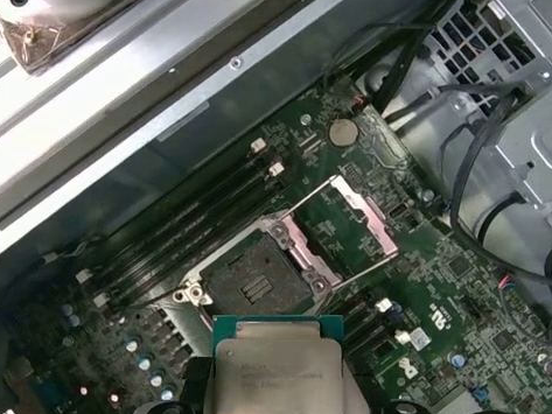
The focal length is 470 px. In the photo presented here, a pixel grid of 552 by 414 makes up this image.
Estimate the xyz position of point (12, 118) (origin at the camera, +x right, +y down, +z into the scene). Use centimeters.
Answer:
(-20.7, -7.0, 35.0)

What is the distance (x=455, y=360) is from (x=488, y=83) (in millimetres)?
188

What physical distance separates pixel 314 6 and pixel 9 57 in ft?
0.94

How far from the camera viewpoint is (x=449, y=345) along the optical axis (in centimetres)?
32.5

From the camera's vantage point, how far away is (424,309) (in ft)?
1.07

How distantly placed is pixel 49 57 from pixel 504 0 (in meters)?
0.31

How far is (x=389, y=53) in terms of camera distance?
1.148ft

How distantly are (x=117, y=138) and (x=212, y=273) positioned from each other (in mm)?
162

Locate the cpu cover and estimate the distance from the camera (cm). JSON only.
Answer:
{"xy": [376, 225], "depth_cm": 28.1}

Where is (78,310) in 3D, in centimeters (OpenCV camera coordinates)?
(-13.8, 7.3, 31.8)

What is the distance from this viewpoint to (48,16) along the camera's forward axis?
333 mm

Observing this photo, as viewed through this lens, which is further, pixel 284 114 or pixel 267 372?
pixel 284 114

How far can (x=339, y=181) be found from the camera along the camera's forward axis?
0.28 m

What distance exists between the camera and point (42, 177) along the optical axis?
6.86 inches

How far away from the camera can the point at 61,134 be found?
0.35m

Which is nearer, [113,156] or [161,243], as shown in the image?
[113,156]

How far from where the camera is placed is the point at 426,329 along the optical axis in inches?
12.81

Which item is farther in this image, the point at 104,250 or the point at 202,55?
the point at 104,250
